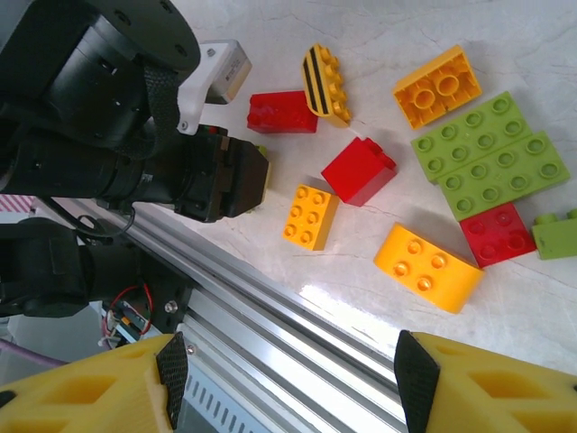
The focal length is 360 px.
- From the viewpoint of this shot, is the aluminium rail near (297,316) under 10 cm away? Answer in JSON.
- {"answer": false}
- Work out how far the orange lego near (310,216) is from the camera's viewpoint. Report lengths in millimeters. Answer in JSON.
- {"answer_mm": 282}
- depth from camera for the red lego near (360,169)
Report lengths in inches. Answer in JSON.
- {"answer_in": 9.8}
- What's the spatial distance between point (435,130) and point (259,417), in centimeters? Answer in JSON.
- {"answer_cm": 28.1}
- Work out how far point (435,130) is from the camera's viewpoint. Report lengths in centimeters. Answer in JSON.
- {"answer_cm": 23.5}
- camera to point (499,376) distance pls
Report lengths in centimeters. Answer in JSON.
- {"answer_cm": 6.9}
